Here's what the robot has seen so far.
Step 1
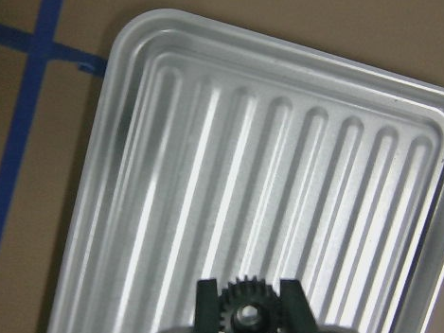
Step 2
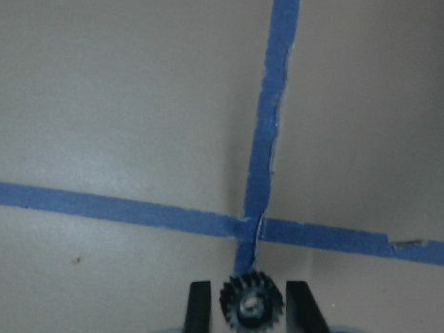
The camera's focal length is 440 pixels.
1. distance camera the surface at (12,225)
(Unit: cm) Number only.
19.1
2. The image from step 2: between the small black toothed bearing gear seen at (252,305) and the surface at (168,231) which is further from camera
surface at (168,231)
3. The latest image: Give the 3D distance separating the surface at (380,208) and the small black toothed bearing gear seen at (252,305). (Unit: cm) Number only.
6.7
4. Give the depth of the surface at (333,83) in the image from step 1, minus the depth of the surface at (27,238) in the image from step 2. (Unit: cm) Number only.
3.6
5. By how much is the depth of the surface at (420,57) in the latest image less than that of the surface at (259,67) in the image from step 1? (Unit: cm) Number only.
5.0
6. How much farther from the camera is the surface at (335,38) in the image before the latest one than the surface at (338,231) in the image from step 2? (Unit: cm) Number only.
3.9
